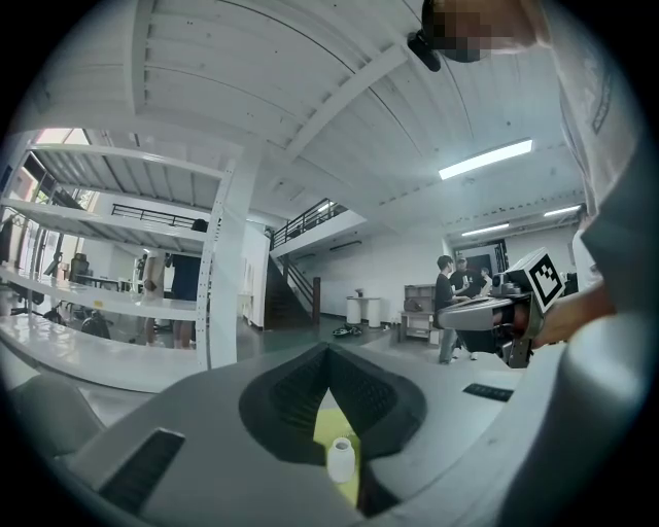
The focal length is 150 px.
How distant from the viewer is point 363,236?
4.730m

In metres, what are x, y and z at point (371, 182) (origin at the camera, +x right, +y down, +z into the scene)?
(0.685, -1.322, 2.351)

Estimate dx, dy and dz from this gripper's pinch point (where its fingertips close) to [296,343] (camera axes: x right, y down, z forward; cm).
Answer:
(-59.2, 135.4, 237.8)

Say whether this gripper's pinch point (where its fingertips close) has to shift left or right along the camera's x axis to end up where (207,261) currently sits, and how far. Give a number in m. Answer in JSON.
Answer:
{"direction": "left", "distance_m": 0.667}

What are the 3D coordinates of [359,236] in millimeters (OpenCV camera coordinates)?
(941, -823, 4741)

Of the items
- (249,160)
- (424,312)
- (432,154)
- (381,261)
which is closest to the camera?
(249,160)

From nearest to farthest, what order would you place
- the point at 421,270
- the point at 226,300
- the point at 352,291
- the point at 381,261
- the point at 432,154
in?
1. the point at 226,300
2. the point at 432,154
3. the point at 421,270
4. the point at 381,261
5. the point at 352,291

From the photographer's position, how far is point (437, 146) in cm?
147.0

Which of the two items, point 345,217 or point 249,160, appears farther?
point 345,217

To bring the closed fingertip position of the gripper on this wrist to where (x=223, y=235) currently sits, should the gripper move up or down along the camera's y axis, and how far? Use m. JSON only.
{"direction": "up", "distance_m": 0.287}

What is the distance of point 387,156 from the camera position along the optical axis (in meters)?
1.801

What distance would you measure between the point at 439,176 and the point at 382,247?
8.142 feet

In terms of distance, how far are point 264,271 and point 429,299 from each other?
12.416 ft

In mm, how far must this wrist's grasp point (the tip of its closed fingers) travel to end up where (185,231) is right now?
982

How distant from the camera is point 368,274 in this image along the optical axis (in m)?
4.450

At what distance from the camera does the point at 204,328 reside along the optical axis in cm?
64.9

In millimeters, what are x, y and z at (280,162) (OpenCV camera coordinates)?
(-598, -1229, 1654)

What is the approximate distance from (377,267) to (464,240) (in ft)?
11.444

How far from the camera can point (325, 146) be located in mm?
1698

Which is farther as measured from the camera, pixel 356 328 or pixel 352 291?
pixel 352 291

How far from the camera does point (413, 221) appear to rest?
3.559m

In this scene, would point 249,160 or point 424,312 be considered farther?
point 424,312

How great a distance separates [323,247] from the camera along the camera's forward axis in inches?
221.31

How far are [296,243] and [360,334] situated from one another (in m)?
3.479

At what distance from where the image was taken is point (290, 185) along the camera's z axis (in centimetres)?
615.7

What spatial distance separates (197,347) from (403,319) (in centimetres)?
374.0

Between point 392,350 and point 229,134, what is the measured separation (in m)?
4.252
